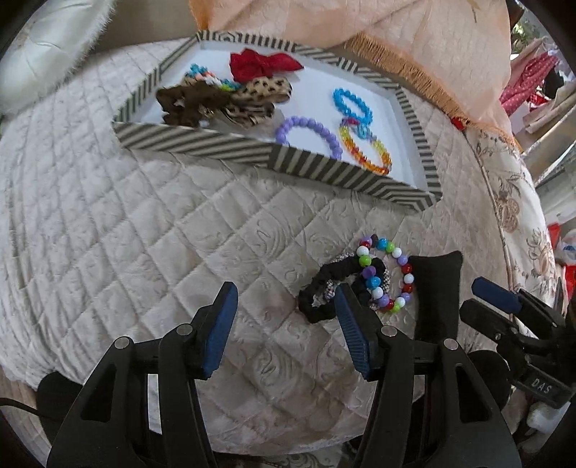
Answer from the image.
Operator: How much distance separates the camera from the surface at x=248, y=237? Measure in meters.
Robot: Roughly 0.162 meters.
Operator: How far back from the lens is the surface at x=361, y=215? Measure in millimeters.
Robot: The surface at x=361, y=215 sits about 196 millimeters away.
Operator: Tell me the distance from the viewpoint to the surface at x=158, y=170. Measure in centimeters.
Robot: 16.2 centimeters or so.
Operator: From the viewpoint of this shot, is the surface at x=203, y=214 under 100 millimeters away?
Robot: No
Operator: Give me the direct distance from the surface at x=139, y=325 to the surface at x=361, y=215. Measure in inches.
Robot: Roughly 8.0 inches in a straight line.
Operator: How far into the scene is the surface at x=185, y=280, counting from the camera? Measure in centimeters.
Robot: Somewhere near 13.9 centimeters.
